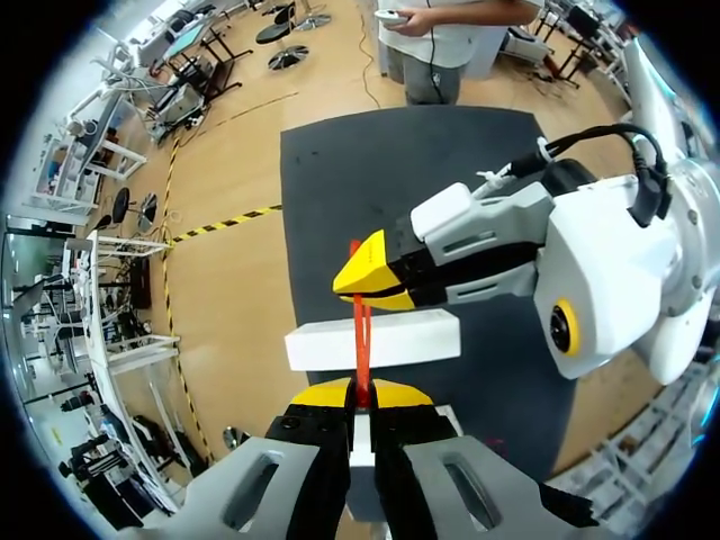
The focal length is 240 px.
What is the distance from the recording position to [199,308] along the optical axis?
53.56 inches

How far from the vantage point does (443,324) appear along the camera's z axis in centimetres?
34.5

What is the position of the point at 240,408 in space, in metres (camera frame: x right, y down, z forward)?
(-0.897, 0.936, 1.346)

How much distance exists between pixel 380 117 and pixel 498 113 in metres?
0.31

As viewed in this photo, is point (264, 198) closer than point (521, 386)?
No

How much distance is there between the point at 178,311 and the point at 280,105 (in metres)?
1.70

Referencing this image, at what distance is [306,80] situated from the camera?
4.174ft

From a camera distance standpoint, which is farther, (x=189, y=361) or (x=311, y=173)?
(x=189, y=361)

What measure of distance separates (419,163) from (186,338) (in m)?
1.87

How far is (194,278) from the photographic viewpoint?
4.469ft

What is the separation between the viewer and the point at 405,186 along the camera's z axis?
457mm

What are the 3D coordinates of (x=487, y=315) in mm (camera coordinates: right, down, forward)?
(251, 77, 442)

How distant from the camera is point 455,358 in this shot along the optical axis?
44.8 centimetres

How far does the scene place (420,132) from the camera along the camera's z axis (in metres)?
0.45

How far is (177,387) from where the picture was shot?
4.624 feet

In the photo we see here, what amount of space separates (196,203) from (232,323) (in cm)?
92.6

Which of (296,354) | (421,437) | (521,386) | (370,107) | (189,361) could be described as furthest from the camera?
(189,361)
